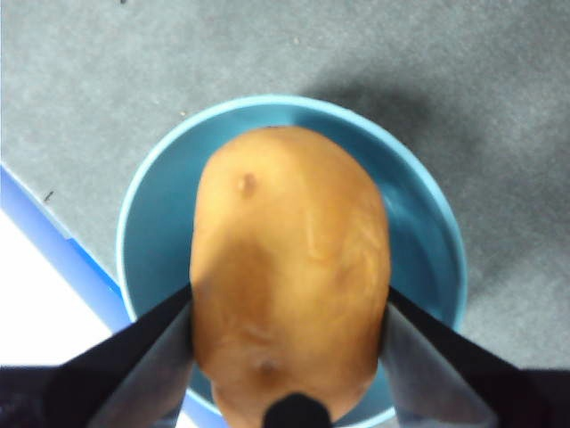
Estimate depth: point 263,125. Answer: approx. 13.1 cm
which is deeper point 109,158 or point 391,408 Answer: point 109,158
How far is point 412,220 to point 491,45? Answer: approx. 7.1 cm
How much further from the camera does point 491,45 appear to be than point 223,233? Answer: approx. 5.2 cm
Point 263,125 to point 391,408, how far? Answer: approx. 10.5 cm
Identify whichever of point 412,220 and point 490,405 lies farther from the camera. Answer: point 412,220
